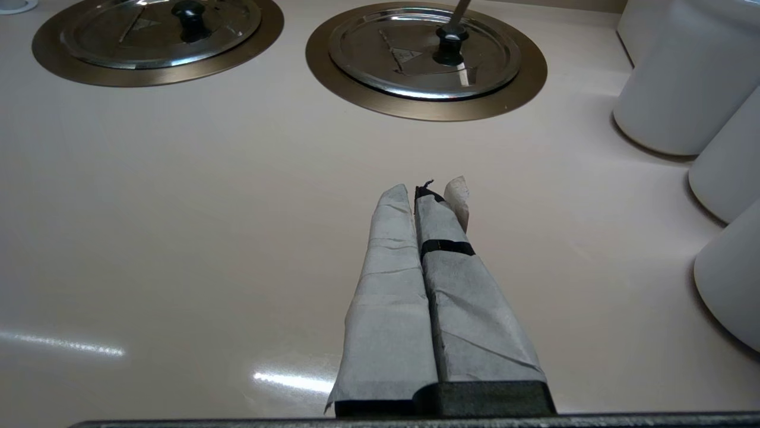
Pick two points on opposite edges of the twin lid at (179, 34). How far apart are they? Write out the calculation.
True size ≈ 21.7 cm
Endpoints: (61, 34), (252, 34)
Size in pixels = 252 − 61 = 191 px
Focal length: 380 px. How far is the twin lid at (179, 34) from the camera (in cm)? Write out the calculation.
Depth = focal length × true size ÷ size in pixels = 380 × 21.7 ÷ 191 = 43.2 cm
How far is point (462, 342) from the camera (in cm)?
7.3
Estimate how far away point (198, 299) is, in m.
0.244
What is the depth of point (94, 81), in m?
0.392
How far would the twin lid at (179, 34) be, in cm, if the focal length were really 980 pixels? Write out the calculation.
Depth = focal length × true size ÷ size in pixels = 980 × 21.7 ÷ 191 = 111.3 cm
